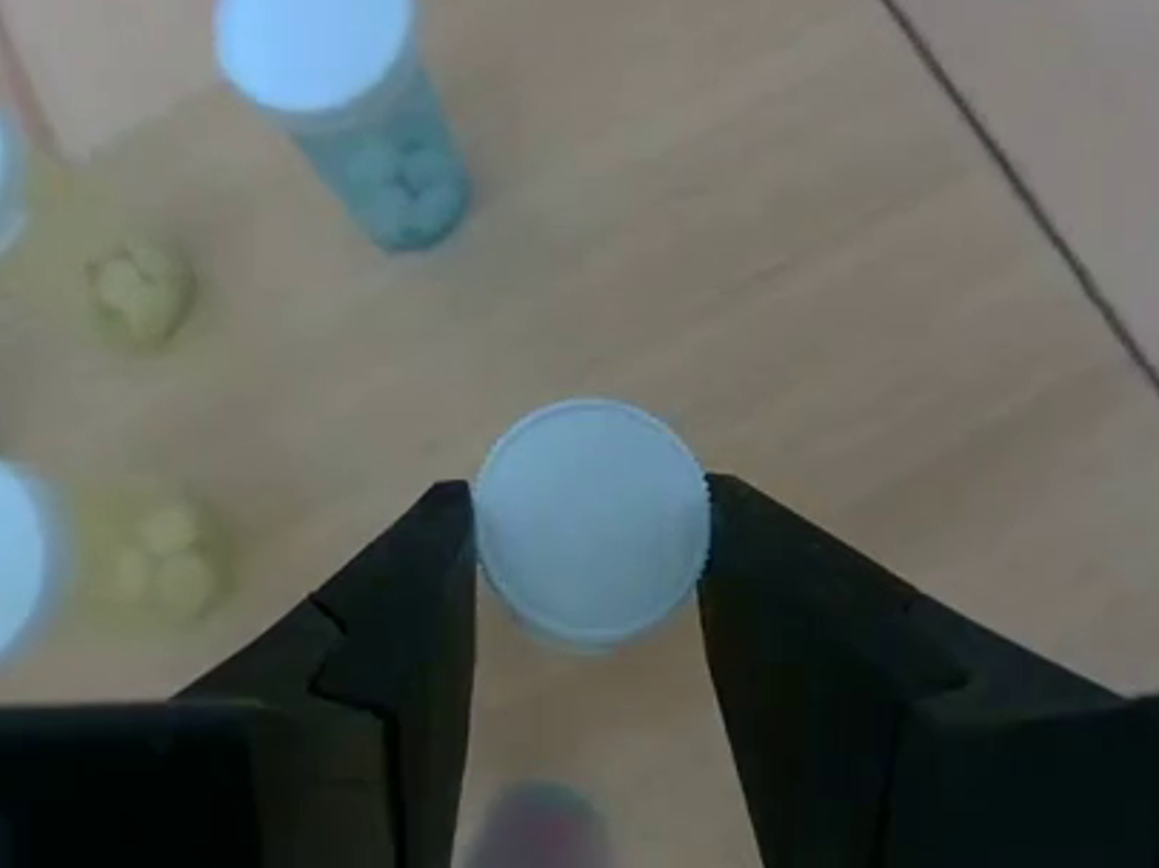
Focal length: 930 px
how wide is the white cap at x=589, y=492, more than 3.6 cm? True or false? false
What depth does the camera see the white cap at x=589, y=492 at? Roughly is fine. 10 cm.
